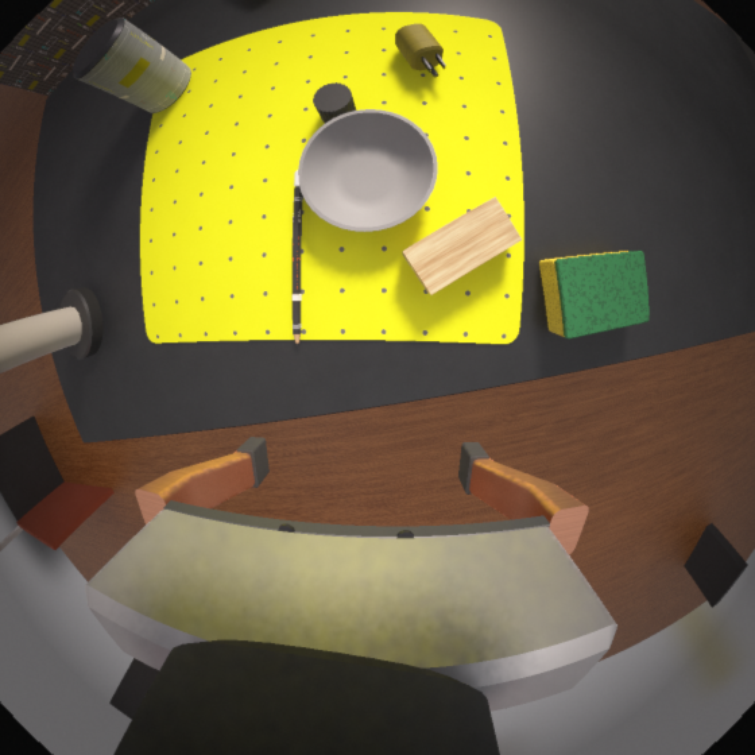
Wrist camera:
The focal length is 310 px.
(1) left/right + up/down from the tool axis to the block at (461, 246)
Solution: right by 6.5 centimetres and up by 12.3 centimetres
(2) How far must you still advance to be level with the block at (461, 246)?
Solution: 6.9 centimetres
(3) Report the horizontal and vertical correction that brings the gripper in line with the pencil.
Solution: left by 5.8 centimetres and up by 11.9 centimetres
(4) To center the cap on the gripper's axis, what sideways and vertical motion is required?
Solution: left by 2.6 centimetres and up by 24.1 centimetres
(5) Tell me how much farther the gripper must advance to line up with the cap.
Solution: 5.7 centimetres
